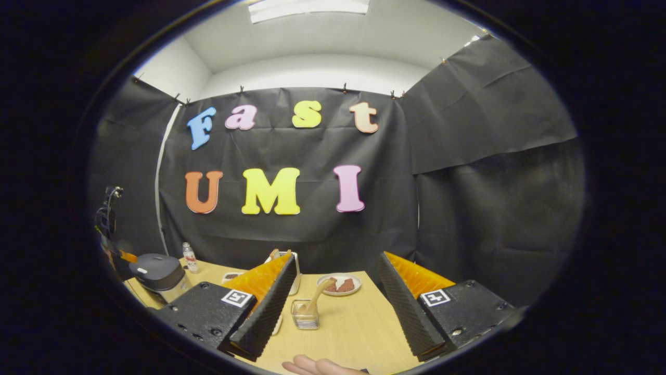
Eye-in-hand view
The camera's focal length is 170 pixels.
what is distance of the spot at 301,189 to the camera
Answer in centimetres.
97.7 centimetres

Report the depth value at the spot at 272,92. Answer in centimetres.
102.2 centimetres

please estimate depth for the spot at 307,165
Answer in centimetres.
100.9 centimetres

Tell me the distance between the camera and the spot at 295,125. Answer in centimetres.
103.1 centimetres

Estimate depth: the spot at 344,64. Answer in centimetres.
121.6 centimetres

how far between the spot at 344,64 and the spot at 272,92
Answer in centimetres.
83.8 centimetres

Depth estimate for the spot at 443,213, please. Answer in centimetres.
78.7 centimetres

Give me the range from the camera to the spot at 263,161. Answer in centimetres.
96.6 centimetres

